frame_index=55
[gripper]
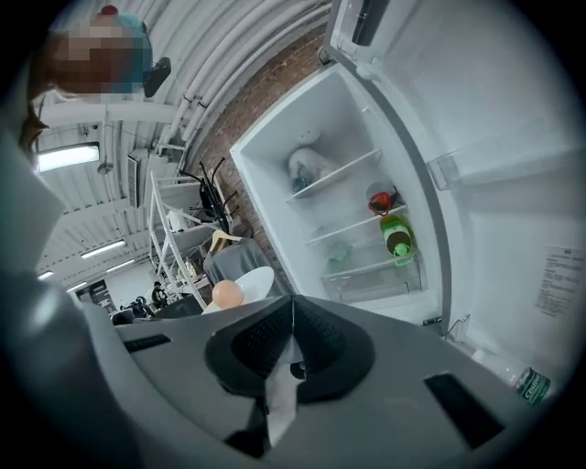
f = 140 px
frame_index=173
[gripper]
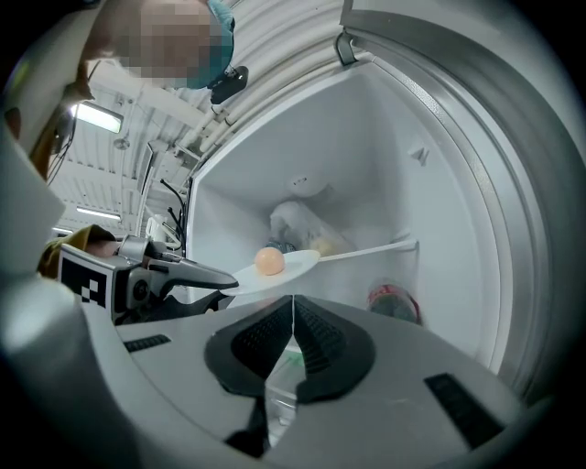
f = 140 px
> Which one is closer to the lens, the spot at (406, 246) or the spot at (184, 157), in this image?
The spot at (406, 246).
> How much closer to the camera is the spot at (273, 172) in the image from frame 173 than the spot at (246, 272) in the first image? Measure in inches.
16 in.
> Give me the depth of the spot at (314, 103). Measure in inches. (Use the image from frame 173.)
Approximately 6 in.
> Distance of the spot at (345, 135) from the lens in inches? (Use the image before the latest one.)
Approximately 23 in.
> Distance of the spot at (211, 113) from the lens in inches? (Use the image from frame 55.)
Approximately 43 in.
